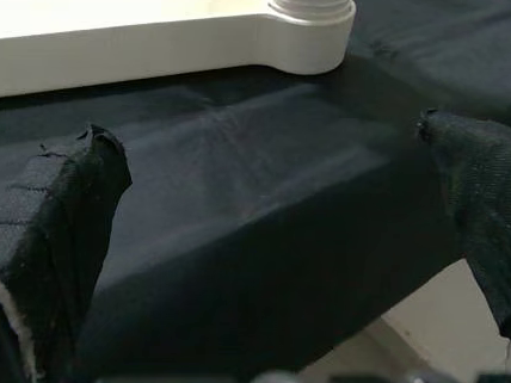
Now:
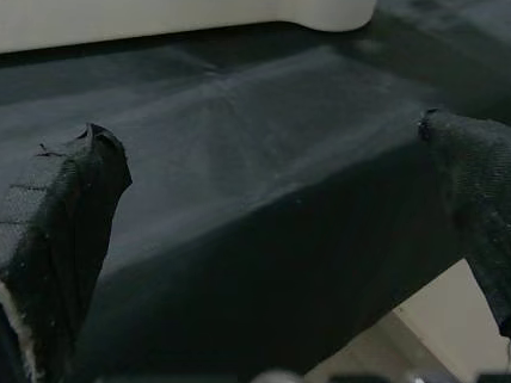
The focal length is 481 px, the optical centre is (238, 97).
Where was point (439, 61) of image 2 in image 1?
[412, 93]
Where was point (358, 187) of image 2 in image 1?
[335, 207]
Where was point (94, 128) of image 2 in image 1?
on the gripper
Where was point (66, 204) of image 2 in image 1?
on the gripper
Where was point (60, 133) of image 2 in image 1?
hidden
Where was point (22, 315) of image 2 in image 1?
on the gripper
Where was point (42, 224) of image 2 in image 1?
on the gripper
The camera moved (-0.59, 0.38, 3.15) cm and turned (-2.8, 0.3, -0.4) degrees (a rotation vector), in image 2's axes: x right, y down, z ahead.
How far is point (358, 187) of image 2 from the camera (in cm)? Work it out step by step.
Match in image 1: (335, 207)
Lens distortion: small
With the camera's turn undone = (335, 207) rotated by (2.8, -0.3, 0.4) degrees = (331, 183)
Disparity in x = 331 − 358 = -27 px
Pixels from centre = 331 − 238 = 93 px
Depth = (focal length × move right − pixels from centre × move ahead) ÷ disparity = (481 × (-0.59) − 93 × 3.15) ÷ (-27) = (-283.79 − 292.95) ÷ (-27) = -576.74 ÷ (-27) = 21.4 cm
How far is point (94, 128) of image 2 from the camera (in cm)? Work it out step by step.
Match in image 1: it moves with the camera, so can't triangulate
Depth ≈ 9.7 cm
